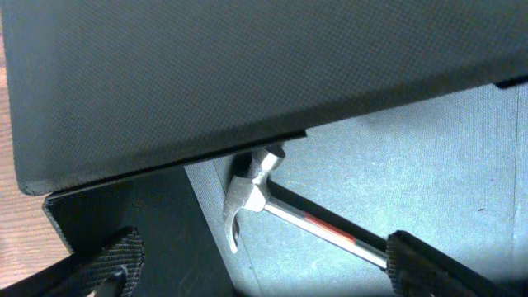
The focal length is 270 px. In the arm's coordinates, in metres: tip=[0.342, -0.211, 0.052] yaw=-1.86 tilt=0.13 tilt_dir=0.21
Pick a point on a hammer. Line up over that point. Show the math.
Hammer: at (248, 196)
Where the gripper would land: (271, 175)
Offset right in the image ≈ -0.012 m
Offset up in the image ≈ -0.013 m
Image right, in the arm's axes = (cos(yaw), sin(yaw)) = (cos(-1.86), sin(-1.86)) = (-0.285, -0.958)
Image up, in the arm's axes = (-sin(yaw), cos(yaw)) = (0.958, -0.285)
Move = offset right * image right + offset up * image up = -0.012 * (-0.285, -0.958) + (-0.013) * (0.958, -0.285) = (-0.009, 0.015) m
Goal = tip + move = (0.342, -0.211) + (-0.009, 0.015) = (0.333, -0.196) m
Length of the move = sqrt((-0.009)^2 + 0.015^2) = 0.017 m
Lined up before moving (within 0.02 m)? 0.017 < 0.02, so yes
